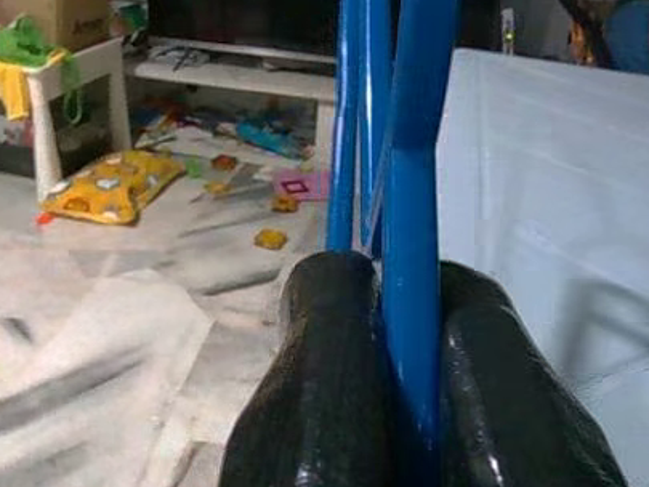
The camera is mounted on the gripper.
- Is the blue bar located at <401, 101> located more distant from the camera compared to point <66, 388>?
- No
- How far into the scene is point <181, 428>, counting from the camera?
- The camera is 1.150 m from point <181, 428>.
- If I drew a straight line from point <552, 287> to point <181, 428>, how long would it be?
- Somewhere around 0.980 m.
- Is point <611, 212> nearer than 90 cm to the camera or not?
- Yes
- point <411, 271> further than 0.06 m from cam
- Yes
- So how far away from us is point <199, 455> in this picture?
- Estimated at 1.096 m.
